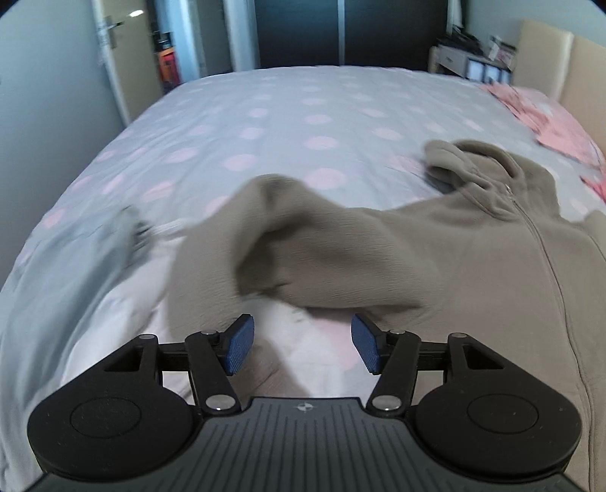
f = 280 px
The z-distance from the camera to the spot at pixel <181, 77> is 2870 mm.
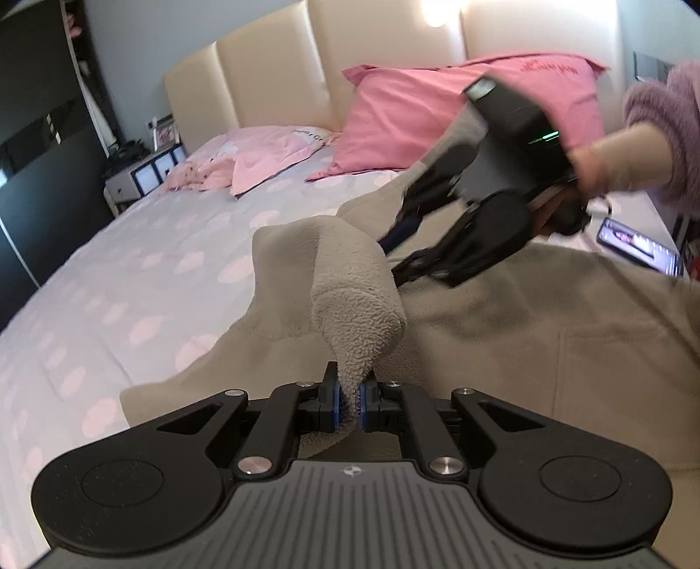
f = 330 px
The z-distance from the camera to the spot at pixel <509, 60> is 589 mm.
